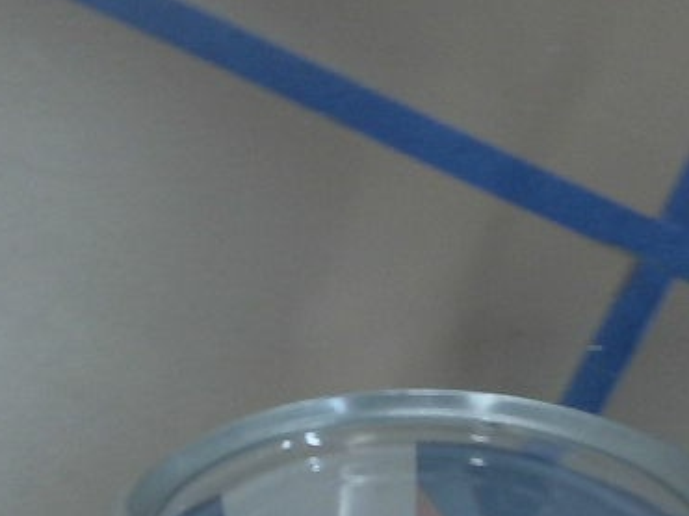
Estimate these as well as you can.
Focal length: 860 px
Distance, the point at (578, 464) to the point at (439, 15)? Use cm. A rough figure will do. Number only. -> 10
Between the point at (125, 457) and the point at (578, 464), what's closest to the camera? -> point at (578, 464)
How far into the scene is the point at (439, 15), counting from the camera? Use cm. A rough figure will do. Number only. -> 19
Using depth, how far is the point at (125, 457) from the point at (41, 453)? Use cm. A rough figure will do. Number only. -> 2
